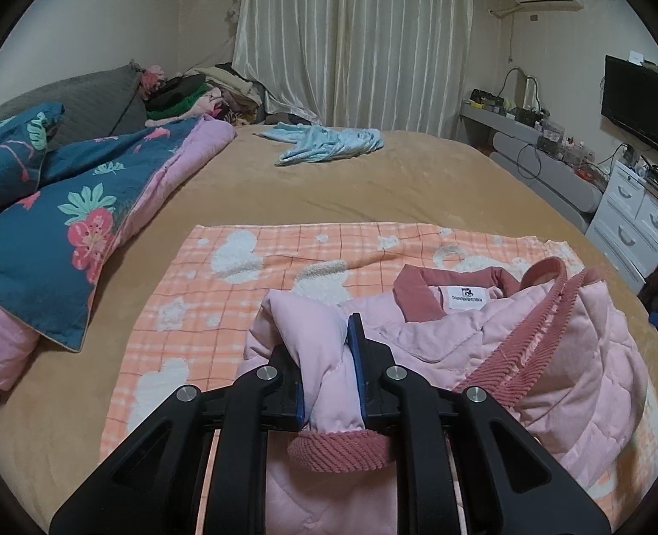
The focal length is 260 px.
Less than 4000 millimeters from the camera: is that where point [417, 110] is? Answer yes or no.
Yes.
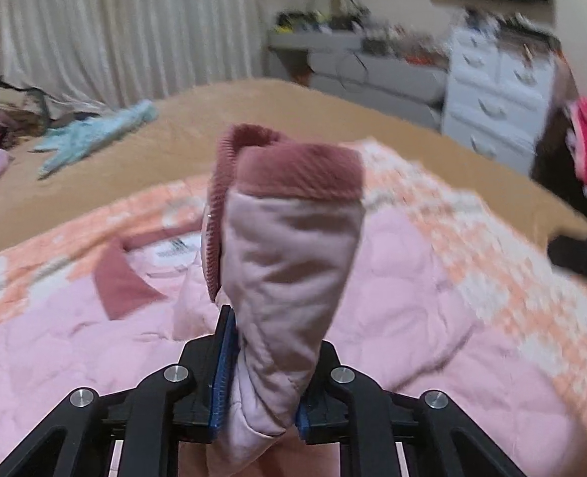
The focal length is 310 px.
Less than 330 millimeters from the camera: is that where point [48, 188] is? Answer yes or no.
No.
